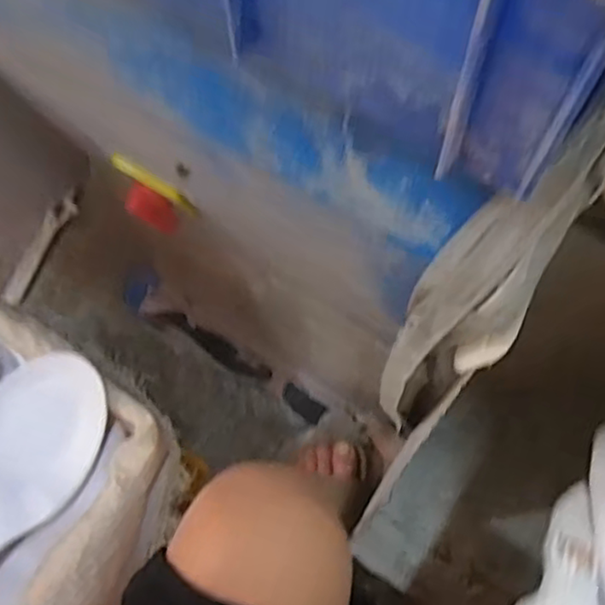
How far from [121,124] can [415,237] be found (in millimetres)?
349

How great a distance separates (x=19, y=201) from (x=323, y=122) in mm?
503

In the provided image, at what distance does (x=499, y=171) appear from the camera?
0.227 metres

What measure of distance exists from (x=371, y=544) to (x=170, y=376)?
1.928 ft

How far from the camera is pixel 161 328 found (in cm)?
112.0

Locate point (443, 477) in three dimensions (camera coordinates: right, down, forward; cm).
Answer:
(13.1, 16.5, 61.3)

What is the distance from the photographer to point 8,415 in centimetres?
64.3

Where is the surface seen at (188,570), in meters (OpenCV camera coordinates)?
(-0.061, 0.143, 0.340)

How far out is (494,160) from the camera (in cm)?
22.4

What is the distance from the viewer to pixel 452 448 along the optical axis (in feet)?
2.026

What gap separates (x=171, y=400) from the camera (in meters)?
1.081

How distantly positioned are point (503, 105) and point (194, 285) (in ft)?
2.764

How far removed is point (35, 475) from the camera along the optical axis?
0.633 meters

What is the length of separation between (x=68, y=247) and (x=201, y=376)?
0.347 meters

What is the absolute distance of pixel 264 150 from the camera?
0.321 m

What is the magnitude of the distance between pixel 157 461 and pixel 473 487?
31.1 centimetres

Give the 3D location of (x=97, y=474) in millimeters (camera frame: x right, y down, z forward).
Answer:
(-208, 176, 666)

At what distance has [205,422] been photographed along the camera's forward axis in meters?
1.062
